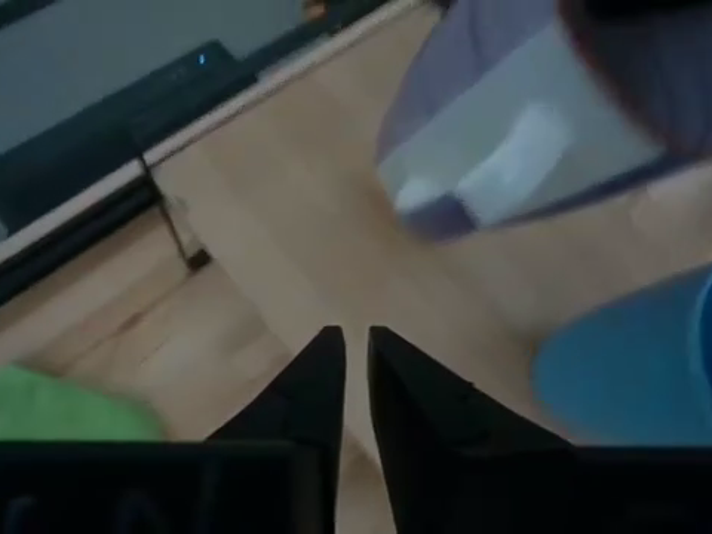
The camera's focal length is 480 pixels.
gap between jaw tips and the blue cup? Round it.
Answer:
10 cm.
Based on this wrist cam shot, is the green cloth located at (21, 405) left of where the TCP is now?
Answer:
Yes.
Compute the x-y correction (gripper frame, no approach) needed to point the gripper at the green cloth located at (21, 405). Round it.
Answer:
Left: 21 cm, then down: 14 cm.
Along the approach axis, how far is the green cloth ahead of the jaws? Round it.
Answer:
17 cm.
